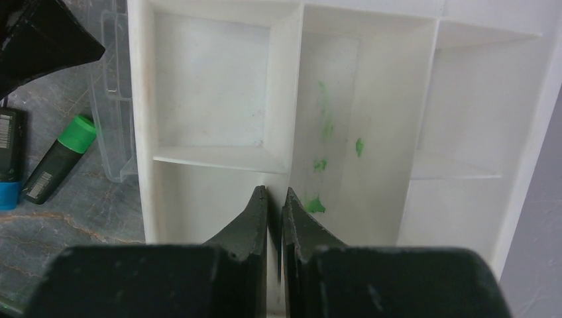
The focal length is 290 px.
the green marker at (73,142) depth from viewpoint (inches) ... 12
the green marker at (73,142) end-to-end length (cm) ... 11
